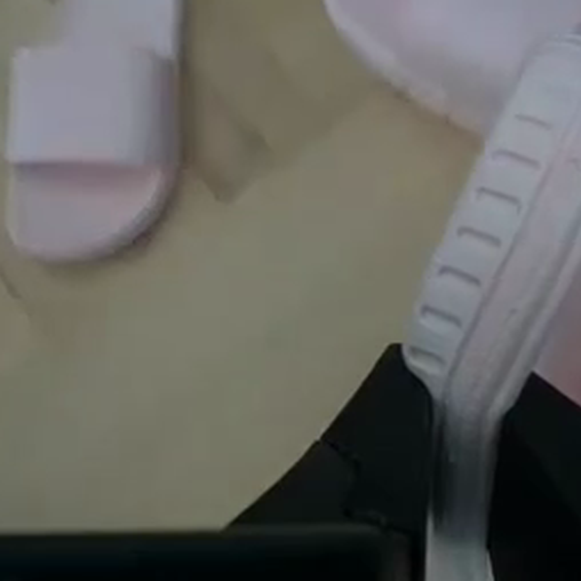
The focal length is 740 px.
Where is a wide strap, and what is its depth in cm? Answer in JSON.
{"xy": [92, 99], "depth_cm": 44.4}
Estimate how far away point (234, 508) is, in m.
0.423
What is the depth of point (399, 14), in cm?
30.3
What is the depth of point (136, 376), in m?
0.445
